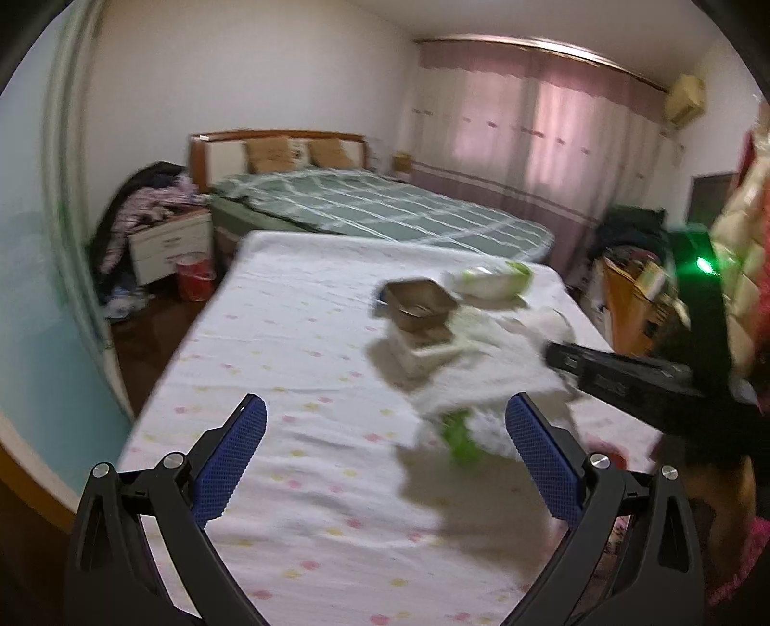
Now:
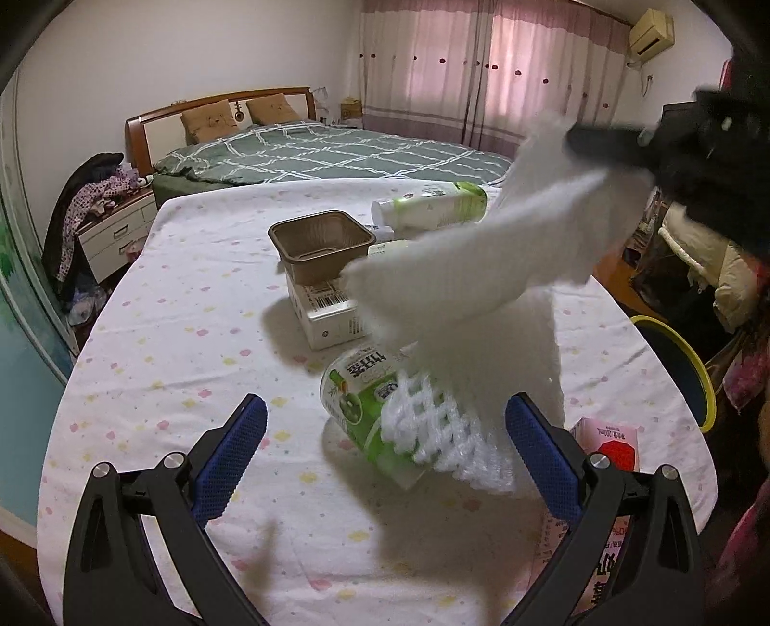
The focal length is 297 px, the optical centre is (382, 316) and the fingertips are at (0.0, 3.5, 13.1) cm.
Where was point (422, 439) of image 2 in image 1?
[495, 439]
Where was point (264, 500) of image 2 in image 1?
[376, 476]
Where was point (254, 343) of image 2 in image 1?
[362, 368]
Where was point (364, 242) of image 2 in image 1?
[454, 308]
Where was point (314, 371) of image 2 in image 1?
[410, 394]
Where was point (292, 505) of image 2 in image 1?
[396, 480]
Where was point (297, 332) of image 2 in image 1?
[395, 364]
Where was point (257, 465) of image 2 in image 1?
[370, 453]
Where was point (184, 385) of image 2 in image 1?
[304, 392]
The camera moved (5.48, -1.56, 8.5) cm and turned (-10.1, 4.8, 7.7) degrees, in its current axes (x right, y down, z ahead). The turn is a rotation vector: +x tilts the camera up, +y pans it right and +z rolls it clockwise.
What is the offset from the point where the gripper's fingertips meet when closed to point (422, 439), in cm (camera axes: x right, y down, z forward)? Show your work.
Same point in image 1: (495, 439)
Lens distortion: too large to triangulate
Estimated depth ≈ 11.3 cm
Right of the camera ≈ 1.6 cm
Down from the camera ≈ 5.0 cm
From the fingertips = (right, down, depth) - fingertips = (1.6, 5.0, 11.3) - (0.0, 3.5, 13.1) = (1.6, 1.5, -1.8) cm
Between the fingers? yes
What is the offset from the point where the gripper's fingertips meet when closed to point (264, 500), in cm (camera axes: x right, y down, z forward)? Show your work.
Same point in image 1: (376, 476)
Lens distortion: too large to triangulate
Estimated depth ≈ 12.5 cm
Right of the camera ≈ -6.2 cm
Down from the camera ≈ 9.6 cm
From the fingertips = (right, down, depth) - fingertips = (-6.2, 9.6, 12.5) - (0.0, 3.5, 13.1) = (-6.2, 6.1, -0.6) cm
Between the fingers? no
